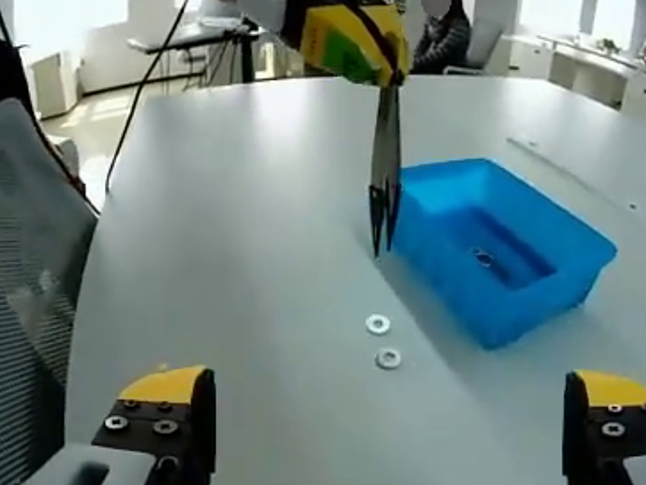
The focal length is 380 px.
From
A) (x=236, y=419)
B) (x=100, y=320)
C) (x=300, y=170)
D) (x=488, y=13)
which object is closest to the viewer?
(x=236, y=419)

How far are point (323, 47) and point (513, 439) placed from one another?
0.220 meters

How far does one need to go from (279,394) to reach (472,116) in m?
0.588

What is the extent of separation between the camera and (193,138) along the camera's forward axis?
1.692ft

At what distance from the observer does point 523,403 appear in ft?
0.597

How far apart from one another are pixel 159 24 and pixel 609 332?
15.229ft

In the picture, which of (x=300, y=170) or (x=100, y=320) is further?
(x=300, y=170)

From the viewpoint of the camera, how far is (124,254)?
0.988 ft

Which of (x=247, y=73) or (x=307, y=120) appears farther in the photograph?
(x=247, y=73)

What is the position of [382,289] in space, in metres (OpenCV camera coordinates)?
(0.042, 0.034, 0.268)

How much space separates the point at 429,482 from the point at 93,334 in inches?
9.04

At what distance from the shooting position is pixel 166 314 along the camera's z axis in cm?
24.8

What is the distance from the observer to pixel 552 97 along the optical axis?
0.811m

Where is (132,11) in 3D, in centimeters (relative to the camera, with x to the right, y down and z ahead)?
(-232.5, -249.6, 333.0)

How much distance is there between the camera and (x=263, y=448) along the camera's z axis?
0.567ft

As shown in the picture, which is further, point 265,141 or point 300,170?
point 265,141

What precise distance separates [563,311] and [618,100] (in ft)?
11.607

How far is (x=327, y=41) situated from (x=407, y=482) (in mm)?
210

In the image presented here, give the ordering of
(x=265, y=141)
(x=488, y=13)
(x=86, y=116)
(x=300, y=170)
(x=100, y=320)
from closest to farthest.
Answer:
(x=100, y=320) < (x=300, y=170) < (x=265, y=141) < (x=86, y=116) < (x=488, y=13)

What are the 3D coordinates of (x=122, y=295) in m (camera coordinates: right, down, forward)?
(-0.156, 0.043, 0.260)

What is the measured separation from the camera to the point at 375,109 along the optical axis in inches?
24.52

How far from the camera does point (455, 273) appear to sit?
23.5 cm

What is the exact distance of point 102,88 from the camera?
12.232 feet
